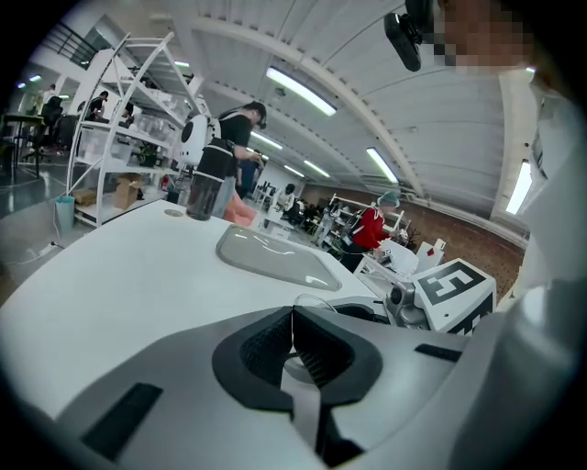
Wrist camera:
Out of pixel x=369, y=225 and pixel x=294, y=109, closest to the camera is pixel x=369, y=225.
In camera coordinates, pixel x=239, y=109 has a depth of 3 ft.
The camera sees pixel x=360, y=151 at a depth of 10 ft.
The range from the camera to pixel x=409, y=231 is 10 ft.
